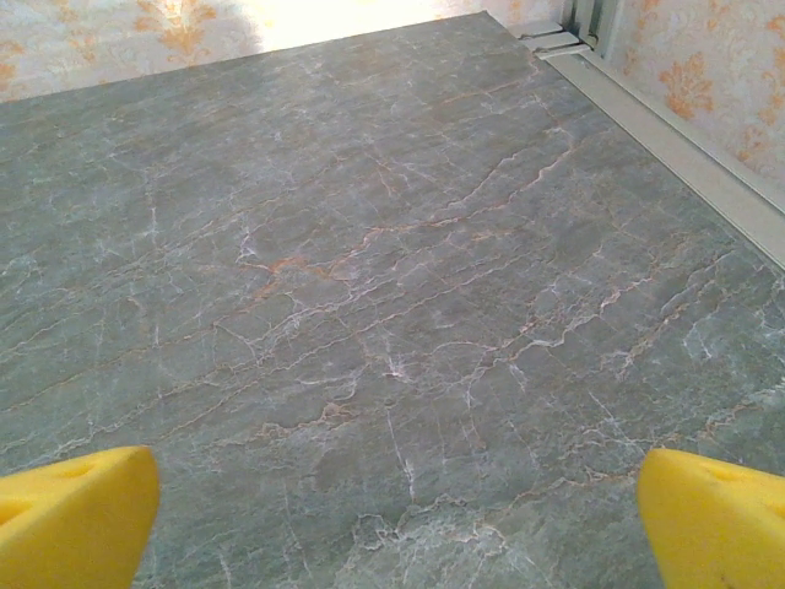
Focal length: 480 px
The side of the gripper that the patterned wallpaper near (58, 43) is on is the left.
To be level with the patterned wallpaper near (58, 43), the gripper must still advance 33.8 centimeters.
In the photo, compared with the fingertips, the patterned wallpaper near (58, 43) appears higher.
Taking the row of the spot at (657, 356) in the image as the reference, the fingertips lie below it.
